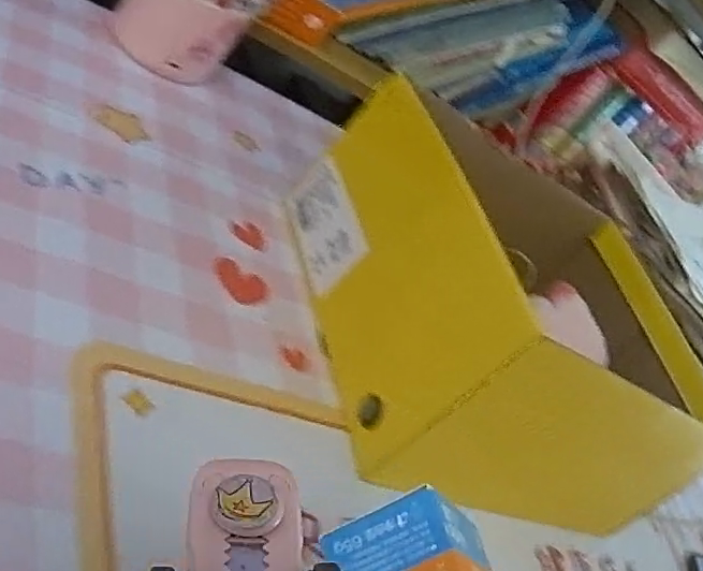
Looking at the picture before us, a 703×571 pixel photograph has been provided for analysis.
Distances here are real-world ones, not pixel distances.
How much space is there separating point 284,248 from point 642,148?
22.83 inches

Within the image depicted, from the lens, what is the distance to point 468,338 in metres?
0.359

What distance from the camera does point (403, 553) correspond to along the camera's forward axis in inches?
8.97

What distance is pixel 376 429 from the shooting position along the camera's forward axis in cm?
38.5

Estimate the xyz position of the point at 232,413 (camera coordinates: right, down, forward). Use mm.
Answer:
(-53, 57, 352)

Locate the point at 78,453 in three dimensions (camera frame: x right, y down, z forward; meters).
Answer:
(-0.100, 0.061, 0.280)

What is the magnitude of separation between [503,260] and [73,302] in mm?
191

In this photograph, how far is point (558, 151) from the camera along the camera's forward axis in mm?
903

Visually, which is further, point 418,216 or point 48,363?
point 418,216

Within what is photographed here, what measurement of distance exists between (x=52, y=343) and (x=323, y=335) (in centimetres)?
17.3

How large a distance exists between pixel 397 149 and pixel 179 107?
0.542 feet

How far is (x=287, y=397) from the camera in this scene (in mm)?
387

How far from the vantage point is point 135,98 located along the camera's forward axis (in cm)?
49.1

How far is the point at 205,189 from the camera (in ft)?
1.540

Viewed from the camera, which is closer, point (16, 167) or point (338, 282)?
point (16, 167)

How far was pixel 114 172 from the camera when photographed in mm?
421

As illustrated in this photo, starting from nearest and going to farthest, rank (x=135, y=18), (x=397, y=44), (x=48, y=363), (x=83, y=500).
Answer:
(x=83, y=500), (x=48, y=363), (x=135, y=18), (x=397, y=44)

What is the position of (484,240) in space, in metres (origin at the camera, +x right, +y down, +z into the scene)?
(0.062, -0.021, 0.372)

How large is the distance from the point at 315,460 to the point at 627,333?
11.63 inches

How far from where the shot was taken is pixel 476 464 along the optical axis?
393mm

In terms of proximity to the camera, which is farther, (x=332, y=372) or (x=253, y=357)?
(x=332, y=372)

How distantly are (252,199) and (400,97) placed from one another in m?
0.113

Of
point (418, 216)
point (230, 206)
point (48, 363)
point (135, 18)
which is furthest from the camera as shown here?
point (135, 18)
